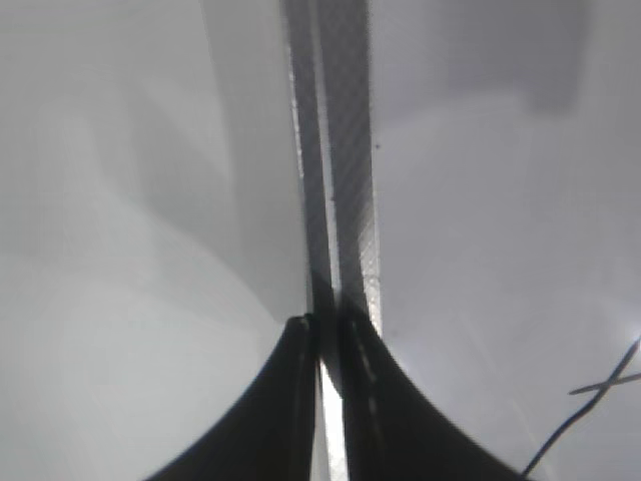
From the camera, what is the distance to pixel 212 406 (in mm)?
155

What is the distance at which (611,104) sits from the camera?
5.06 inches

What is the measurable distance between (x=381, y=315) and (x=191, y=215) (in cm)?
6.0

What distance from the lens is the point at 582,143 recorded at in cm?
13.2

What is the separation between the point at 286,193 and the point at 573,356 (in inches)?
4.05

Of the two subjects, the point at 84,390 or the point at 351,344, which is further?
the point at 84,390

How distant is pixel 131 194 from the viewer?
0.130 meters

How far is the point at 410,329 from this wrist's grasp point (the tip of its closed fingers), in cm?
3.5

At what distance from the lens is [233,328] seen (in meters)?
0.145

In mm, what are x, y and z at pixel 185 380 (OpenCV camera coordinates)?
(-41, 48, 151)

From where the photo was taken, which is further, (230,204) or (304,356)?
(230,204)

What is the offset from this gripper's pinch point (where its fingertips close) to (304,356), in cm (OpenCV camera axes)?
(-0.6, -1.0, -2.4)

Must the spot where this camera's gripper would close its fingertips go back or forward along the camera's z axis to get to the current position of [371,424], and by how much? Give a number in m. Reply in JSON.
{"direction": "back", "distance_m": 0.045}

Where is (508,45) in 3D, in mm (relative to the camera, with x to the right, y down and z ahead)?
(46, -44, 121)

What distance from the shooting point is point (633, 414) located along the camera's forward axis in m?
0.160

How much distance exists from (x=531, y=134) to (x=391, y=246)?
47 mm

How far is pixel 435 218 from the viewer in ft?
0.445

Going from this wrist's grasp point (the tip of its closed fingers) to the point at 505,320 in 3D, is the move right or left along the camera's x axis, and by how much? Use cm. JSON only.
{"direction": "right", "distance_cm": 5.3}

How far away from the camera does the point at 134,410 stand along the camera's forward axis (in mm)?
154

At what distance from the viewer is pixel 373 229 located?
0.437 ft

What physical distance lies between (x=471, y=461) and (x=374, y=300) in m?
0.071

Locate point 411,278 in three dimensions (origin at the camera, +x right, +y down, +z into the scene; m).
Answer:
(0.026, 0.015, 0.140)

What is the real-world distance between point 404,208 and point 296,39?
0.168 ft
